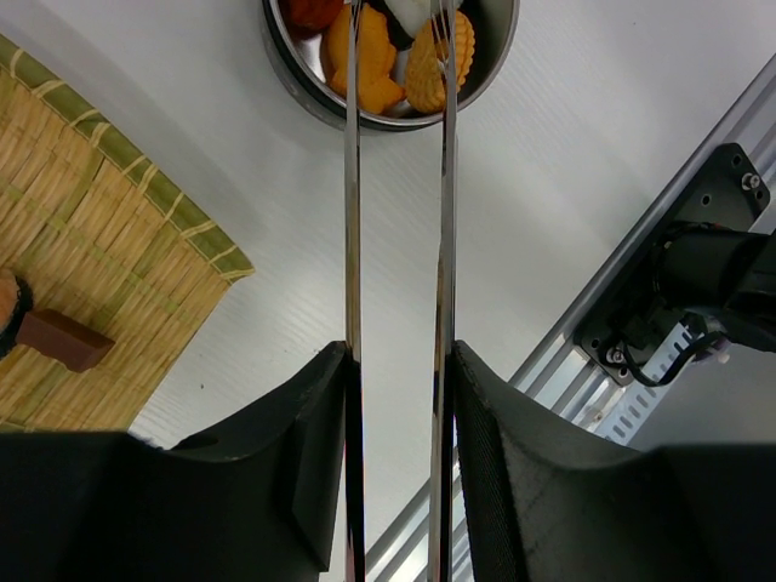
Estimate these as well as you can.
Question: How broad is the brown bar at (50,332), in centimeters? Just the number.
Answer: 2.0

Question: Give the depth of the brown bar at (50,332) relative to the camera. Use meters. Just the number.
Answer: 0.218

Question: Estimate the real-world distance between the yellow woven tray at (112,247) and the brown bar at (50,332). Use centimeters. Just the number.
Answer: 4.8

